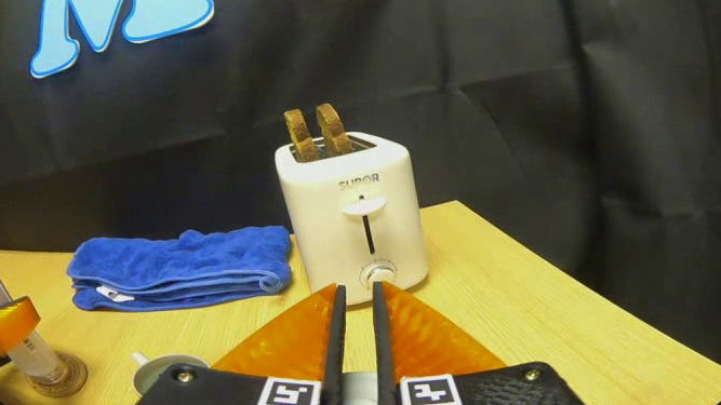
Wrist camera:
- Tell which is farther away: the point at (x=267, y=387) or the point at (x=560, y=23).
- The point at (x=560, y=23).
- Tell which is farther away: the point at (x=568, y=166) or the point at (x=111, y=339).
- The point at (x=568, y=166).
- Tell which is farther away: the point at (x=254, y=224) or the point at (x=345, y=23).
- The point at (x=254, y=224).
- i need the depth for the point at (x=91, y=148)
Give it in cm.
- 40.4 cm.
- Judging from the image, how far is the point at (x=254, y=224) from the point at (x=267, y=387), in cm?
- 46.2 cm.
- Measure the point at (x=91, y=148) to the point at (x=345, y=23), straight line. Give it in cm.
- 45.1 cm.
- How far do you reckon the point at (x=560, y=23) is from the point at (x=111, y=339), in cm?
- 72.8 cm.
